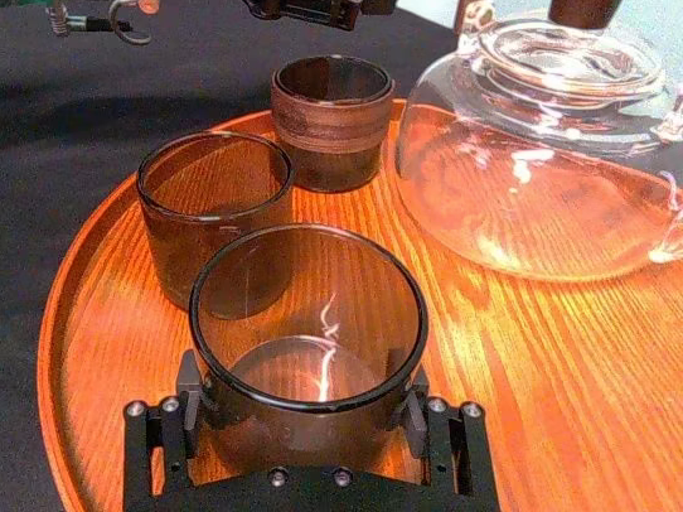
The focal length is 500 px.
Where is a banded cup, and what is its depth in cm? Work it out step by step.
Location: (330, 121)
Endpoints: (271, 116), (387, 130)
Size in the image = sqrt((387 - 271)**2 + (130 - 116)**2) = 117 px
True size ~ 6.7 cm
Depth = focal length * true size / size in the image = 500 * 6.7 / 117 = 28.6 cm
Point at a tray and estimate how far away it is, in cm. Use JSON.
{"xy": [582, 375], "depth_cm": 19.8}
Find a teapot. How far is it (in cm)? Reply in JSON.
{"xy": [545, 148], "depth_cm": 20.5}
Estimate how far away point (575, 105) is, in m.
0.203
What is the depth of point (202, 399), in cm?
15.9
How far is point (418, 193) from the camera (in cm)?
24.6
